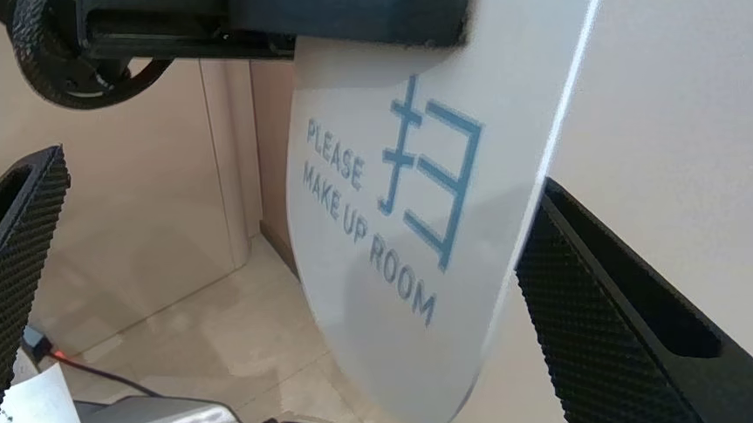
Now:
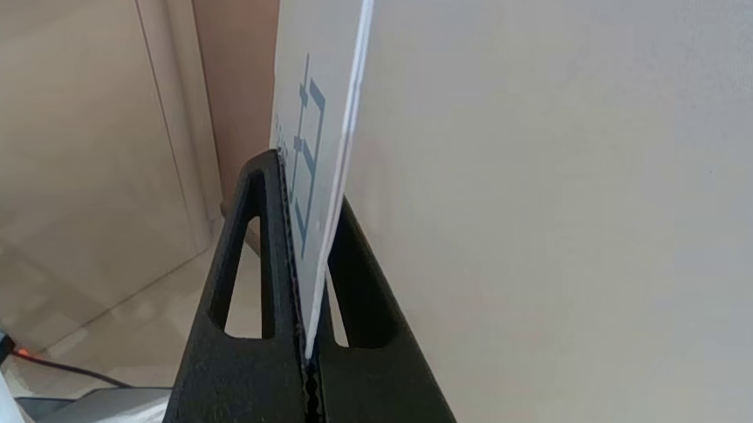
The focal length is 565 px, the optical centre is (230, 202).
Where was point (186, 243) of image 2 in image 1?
[224, 258]
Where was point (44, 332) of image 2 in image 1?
[80, 336]
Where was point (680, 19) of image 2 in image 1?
[745, 68]
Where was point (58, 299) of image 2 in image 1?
[96, 305]
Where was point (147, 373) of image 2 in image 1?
[177, 384]
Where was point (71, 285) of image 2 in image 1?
[110, 292]
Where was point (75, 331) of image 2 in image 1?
[111, 337]
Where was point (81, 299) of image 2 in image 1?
[119, 306]
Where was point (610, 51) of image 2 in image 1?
[670, 95]
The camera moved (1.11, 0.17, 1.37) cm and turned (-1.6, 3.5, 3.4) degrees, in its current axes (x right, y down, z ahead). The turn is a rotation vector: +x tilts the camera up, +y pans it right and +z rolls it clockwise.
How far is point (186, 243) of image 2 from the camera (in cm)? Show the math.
In image 1: (224, 258)
Lens distortion: small
Corrected for the turn = (224, 258) rotated by (1.6, -3.5, -3.4) degrees = (192, 244)
Disparity in x = 192 - 186 = 6 px, too small to triangulate
Depth by eye ≈ 106.5 cm
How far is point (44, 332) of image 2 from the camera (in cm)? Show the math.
In image 1: (80, 336)
Lens distortion: small
Corrected for the turn = (80, 336) rotated by (1.6, -3.5, -3.4) degrees = (51, 331)
Disparity in x = 51 - 44 = 7 px, too small to triangulate
Depth by eye ≈ 107.0 cm
